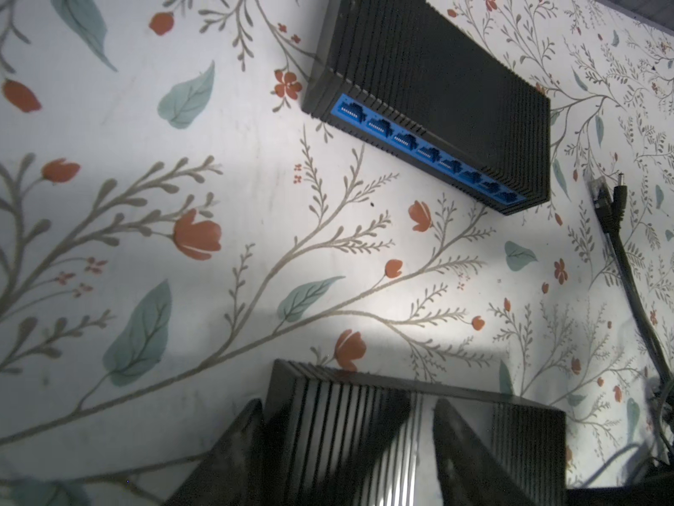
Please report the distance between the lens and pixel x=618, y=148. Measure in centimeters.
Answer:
26.4 centimeters
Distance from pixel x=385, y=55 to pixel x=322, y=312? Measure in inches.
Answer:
4.1 inches
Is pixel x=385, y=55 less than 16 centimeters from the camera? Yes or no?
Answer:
yes
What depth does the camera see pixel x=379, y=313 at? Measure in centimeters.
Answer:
13.2 centimeters
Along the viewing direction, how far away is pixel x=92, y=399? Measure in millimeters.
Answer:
88 millimeters
